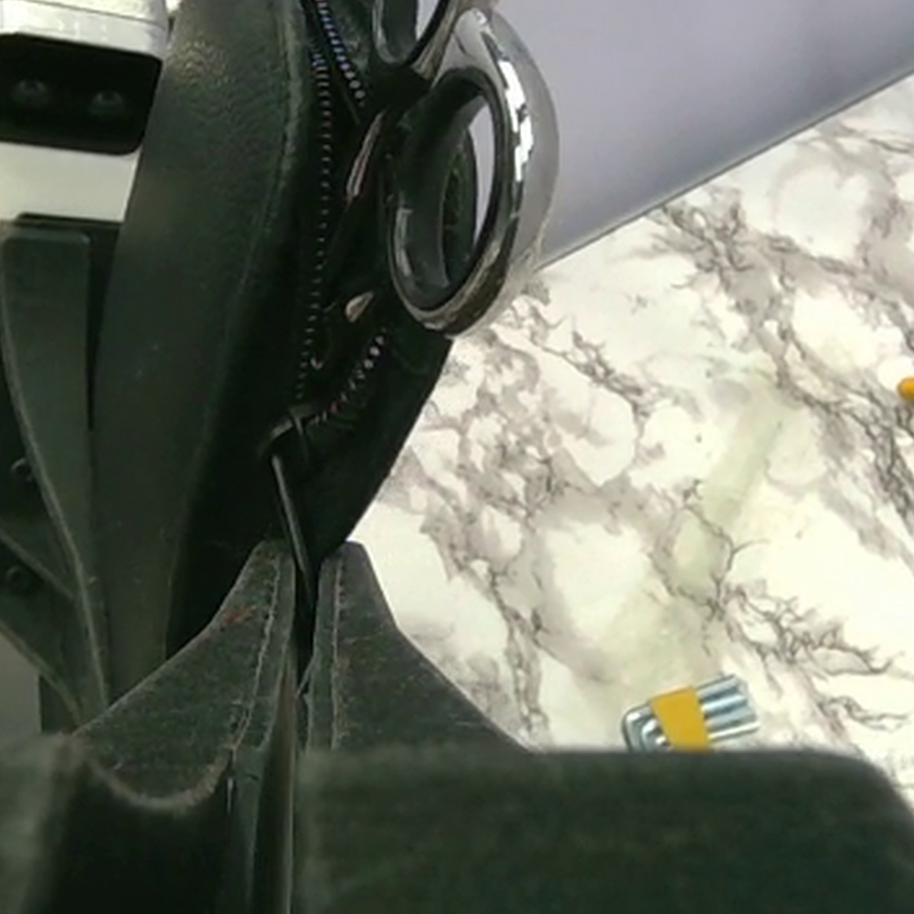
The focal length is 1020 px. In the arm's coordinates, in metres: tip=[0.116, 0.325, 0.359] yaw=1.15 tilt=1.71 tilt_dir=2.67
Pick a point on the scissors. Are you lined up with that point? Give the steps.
Scissors: pixel (459, 63)
Spot straight below the gripper: (317, 564)
Error right in the image ~ 0.040 m
Error up in the image ~ 0.016 m
Image right, in the arm's axes = (cos(yaw), sin(yaw)) = (cos(1.15), sin(1.15)) = (0.408, 0.913)
Image up, in the arm's axes = (-sin(yaw), cos(yaw)) = (-0.913, 0.408)
Move = error right * image right + error up * image up = 0.040 * (0.408, 0.913) + 0.016 * (-0.913, 0.408) = (0.002, 0.043) m
New position = tip + move = (0.116, 0.325) + (0.002, 0.043) = (0.118, 0.368) m
Distance to move = sqrt(0.002**2 + 0.043**2) = 0.043 m
Lined up (within 0.02 m)? 0.043 >= 0.02, so no
